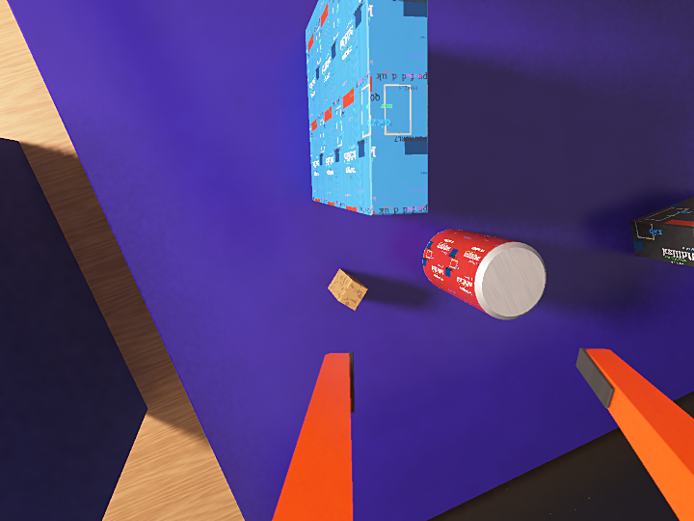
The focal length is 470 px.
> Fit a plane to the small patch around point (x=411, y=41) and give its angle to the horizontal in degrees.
0
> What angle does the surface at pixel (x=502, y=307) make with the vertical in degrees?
90
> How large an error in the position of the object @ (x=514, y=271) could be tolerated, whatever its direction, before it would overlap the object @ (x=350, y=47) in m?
0.099
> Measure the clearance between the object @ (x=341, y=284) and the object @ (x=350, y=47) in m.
0.070
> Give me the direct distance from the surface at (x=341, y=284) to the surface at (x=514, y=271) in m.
0.155
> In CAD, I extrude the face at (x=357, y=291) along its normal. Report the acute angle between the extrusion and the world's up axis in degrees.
0
